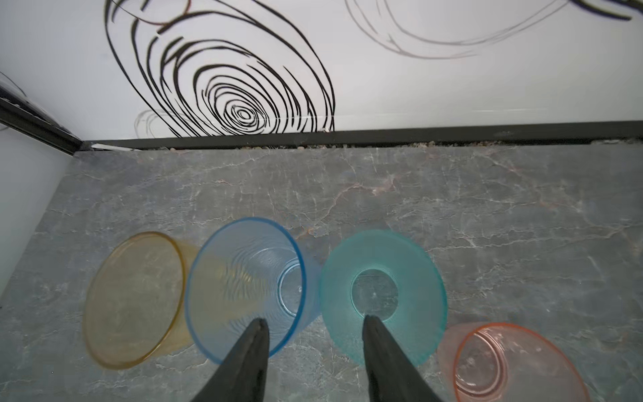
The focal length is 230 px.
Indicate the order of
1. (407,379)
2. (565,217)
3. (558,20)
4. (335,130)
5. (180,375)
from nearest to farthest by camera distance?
(407,379), (558,20), (565,217), (180,375), (335,130)

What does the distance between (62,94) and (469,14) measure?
0.609m

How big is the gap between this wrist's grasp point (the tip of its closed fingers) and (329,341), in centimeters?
17.7

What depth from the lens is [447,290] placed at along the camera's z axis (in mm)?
235

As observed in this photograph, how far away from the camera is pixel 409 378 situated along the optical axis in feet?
0.202

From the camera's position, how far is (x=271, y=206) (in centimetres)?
31.5

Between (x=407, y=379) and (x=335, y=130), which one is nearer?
(x=407, y=379)

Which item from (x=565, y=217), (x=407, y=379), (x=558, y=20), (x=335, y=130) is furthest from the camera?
(x=335, y=130)

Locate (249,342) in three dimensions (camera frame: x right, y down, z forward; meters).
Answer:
(-0.022, 0.046, 0.077)

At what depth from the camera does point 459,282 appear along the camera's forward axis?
9.24 inches

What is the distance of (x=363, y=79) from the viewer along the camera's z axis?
27.8cm

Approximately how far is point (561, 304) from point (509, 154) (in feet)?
0.498

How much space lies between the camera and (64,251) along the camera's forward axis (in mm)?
375

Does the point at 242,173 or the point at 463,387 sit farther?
the point at 242,173

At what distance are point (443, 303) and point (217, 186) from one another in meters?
0.319

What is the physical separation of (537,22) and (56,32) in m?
0.538

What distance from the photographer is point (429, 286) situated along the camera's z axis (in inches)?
5.61

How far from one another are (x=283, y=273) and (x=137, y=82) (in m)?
0.349

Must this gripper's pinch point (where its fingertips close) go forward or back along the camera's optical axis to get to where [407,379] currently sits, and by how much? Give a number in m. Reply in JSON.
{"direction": "back", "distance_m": 0.033}

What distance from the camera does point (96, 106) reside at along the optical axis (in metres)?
0.402

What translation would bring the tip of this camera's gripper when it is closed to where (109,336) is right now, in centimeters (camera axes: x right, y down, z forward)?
(-14.2, 3.9, 6.2)

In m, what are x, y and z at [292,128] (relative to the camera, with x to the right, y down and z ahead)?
(-0.037, -0.109, 0.372)

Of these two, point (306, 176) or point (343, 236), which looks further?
point (306, 176)

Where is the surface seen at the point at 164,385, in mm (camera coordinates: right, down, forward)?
(-179, 207, 268)

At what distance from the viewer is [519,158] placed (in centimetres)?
26.2

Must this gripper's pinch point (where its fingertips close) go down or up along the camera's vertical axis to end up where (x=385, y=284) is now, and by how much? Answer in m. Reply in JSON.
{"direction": "down", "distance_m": 0.038}

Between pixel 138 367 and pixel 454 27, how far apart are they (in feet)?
1.645
